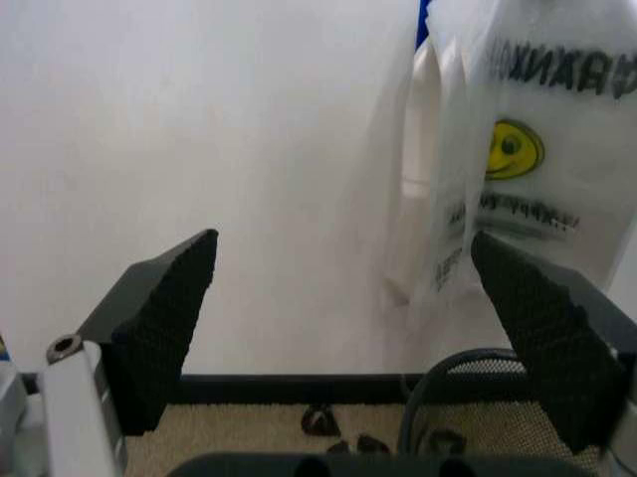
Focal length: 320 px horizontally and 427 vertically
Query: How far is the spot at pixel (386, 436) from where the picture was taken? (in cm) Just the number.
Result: 54.5
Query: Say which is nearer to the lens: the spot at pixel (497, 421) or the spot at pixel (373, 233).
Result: spot at pixel (373, 233)
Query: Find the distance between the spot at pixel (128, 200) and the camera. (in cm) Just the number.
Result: 45.3
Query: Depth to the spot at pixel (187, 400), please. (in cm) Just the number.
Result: 56.8
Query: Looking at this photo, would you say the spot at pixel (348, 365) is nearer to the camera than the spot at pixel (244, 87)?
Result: nope
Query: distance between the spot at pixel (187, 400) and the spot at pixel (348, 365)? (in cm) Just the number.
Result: 29.0
